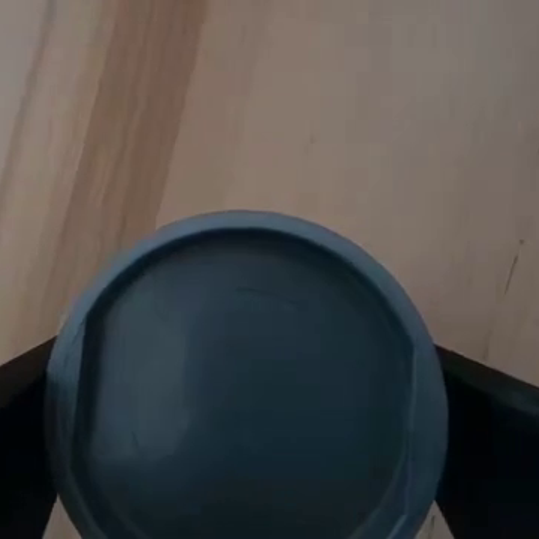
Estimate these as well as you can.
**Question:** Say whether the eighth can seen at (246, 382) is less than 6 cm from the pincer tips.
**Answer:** yes

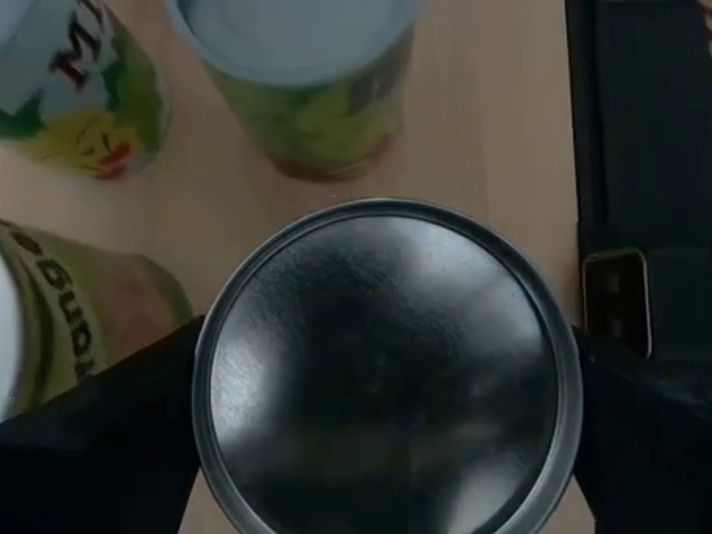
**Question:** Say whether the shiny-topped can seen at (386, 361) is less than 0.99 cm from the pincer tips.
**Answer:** no

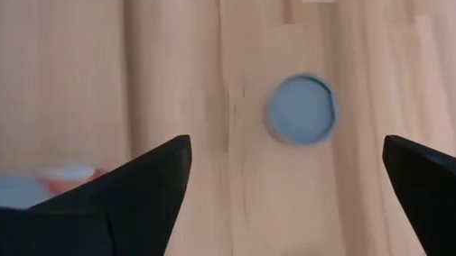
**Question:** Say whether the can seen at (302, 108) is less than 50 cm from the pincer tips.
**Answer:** yes

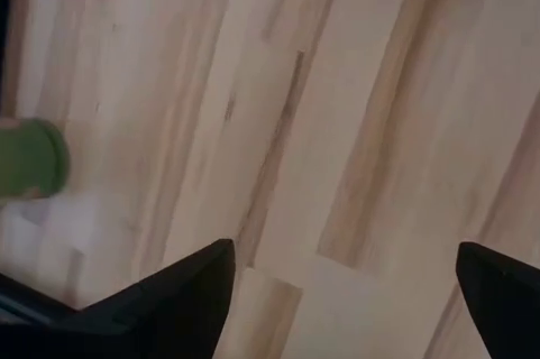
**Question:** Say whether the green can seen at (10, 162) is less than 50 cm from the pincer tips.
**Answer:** yes

